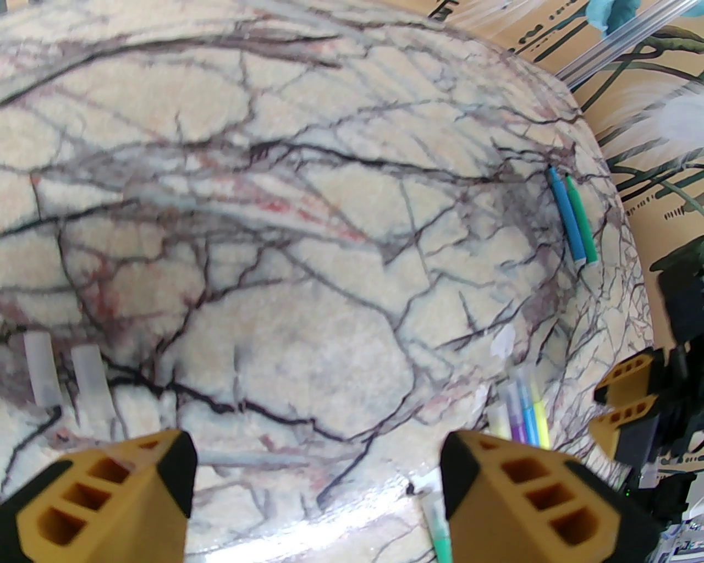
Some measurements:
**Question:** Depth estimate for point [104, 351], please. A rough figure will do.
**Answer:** 6 inches

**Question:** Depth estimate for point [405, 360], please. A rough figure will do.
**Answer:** 8 inches

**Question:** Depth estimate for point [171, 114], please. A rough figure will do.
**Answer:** 8 inches

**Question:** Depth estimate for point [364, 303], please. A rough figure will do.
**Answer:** 8 inches

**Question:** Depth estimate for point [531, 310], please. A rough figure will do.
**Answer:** 11 inches

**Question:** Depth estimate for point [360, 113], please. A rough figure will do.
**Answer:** 10 inches

